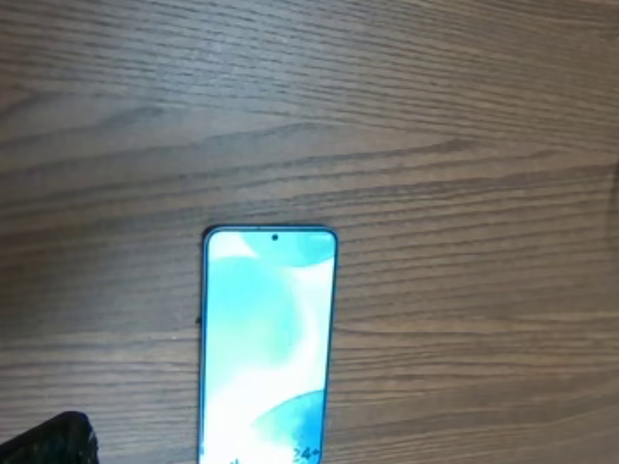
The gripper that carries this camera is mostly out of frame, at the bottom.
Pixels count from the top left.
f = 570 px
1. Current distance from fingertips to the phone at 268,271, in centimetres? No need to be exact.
My estimate: 23 centimetres.
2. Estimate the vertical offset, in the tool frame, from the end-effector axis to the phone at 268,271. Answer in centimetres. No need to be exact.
You'd move 8 centimetres down.
